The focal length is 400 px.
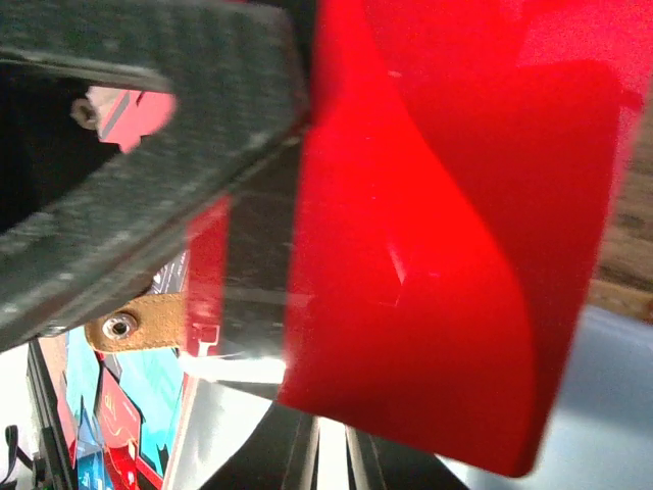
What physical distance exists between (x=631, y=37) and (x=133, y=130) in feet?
0.891

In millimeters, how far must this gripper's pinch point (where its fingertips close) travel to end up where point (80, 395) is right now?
353

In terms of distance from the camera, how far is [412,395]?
5.0 centimetres

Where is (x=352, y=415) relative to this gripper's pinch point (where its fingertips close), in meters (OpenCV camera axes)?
(0.002, -0.011, -0.040)

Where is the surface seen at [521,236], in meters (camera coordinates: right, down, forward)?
(0.021, -0.001, 0.043)

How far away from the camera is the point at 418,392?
50mm

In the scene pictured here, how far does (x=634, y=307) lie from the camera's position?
0.069 m

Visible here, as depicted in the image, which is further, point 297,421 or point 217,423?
point 217,423

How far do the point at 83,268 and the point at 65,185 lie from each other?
39mm

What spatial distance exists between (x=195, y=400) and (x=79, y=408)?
0.278m

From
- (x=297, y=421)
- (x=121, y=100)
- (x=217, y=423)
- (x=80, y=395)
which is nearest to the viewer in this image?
(x=297, y=421)

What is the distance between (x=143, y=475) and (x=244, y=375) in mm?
225

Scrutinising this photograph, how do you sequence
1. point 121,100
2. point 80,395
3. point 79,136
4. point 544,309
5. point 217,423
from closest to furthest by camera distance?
1. point 544,309
2. point 79,136
3. point 217,423
4. point 121,100
5. point 80,395

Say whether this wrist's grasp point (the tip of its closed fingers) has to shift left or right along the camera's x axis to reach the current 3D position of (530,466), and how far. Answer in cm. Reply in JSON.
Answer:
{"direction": "right", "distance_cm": 2.3}

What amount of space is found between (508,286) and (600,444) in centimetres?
5.2

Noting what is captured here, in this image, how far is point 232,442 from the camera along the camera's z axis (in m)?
0.148

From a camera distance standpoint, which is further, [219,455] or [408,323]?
[219,455]

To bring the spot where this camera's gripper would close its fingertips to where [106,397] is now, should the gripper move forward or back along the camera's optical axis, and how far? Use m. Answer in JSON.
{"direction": "forward", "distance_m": 0.197}

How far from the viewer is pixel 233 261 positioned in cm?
5.7

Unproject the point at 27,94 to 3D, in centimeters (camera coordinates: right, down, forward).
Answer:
(-5.8, -2.9, 7.7)

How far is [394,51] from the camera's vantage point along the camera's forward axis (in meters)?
0.044

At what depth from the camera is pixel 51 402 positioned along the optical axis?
477mm

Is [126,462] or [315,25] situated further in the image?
[126,462]

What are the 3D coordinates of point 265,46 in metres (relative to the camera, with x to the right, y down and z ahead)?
(-0.007, -0.023, 0.046)

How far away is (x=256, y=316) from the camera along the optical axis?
5.8cm

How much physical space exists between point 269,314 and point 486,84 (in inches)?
1.56

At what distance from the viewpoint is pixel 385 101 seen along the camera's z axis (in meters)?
0.046
